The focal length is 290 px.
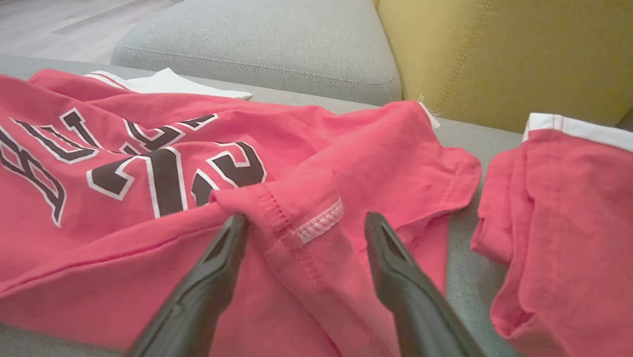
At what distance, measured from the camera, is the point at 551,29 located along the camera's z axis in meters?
0.39

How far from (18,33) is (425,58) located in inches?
76.94

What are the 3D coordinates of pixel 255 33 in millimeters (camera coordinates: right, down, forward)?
(-116, -271, 558)

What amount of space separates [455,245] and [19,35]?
2097mm

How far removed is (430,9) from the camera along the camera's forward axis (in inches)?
21.43

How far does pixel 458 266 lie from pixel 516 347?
2.26 inches

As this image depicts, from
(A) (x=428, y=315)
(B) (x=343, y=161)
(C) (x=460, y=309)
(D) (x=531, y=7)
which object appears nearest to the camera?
(A) (x=428, y=315)

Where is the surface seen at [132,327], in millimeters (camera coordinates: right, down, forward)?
(-77, 62, 112)

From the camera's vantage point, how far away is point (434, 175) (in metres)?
0.22

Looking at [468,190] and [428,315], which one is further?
[468,190]

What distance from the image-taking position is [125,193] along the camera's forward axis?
0.476 ft

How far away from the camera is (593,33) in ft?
1.26

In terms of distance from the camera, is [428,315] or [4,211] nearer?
[428,315]

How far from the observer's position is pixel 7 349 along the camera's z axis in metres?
0.11

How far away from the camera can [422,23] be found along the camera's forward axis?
573 millimetres

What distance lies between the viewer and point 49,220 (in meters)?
0.14

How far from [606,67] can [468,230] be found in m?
0.40

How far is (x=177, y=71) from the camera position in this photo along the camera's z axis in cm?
51.4

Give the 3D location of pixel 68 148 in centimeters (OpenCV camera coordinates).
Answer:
(-14.3, -1.8, 15.9)

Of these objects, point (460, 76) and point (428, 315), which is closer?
point (428, 315)

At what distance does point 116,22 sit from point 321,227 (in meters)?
2.11

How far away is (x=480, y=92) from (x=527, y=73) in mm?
61

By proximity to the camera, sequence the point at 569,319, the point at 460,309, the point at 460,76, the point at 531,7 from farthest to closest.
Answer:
the point at 460,76 > the point at 531,7 > the point at 460,309 > the point at 569,319
